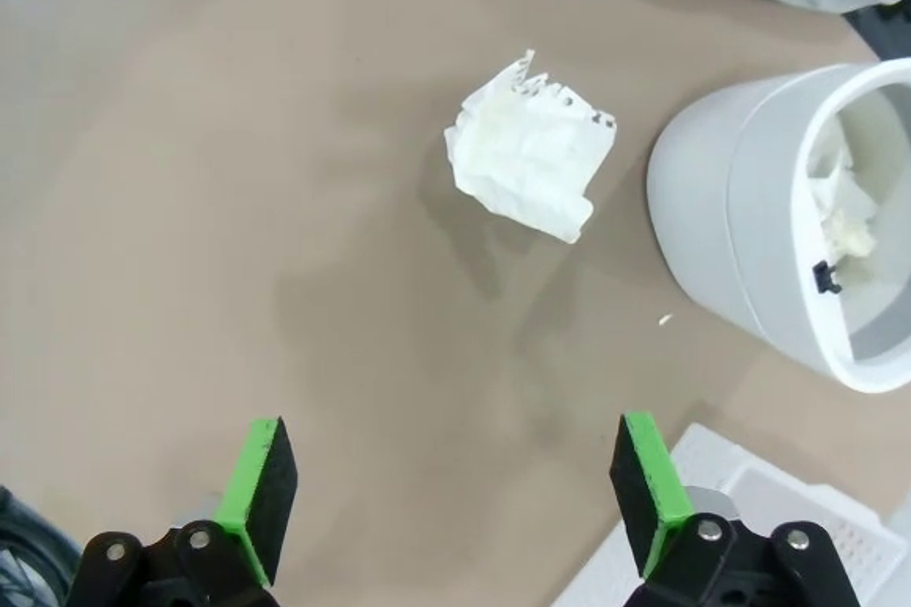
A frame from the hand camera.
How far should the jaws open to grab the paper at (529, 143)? For the paper at (529, 143), the width is 0.073 m.
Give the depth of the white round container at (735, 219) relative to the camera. Looking through the camera, the white round container at (735, 219) is about 0.218 m away.
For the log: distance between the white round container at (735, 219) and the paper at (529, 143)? The estimated distance from the paper at (529, 143) to the white round container at (735, 219) is 0.107 m.
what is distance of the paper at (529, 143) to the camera Looking through the camera, the paper at (529, 143) is about 0.273 m away.
